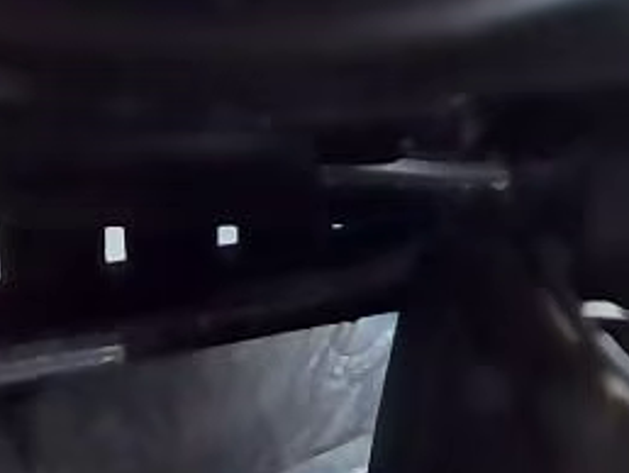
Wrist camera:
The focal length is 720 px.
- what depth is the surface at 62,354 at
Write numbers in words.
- Seven centimetres
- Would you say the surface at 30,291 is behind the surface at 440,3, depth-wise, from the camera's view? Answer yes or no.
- Yes
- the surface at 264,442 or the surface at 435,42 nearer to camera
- The surface at 435,42
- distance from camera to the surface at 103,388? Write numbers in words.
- Nine centimetres
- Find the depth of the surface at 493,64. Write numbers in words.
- Five centimetres
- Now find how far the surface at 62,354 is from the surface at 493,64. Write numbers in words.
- Five centimetres
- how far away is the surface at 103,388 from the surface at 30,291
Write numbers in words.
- Two centimetres
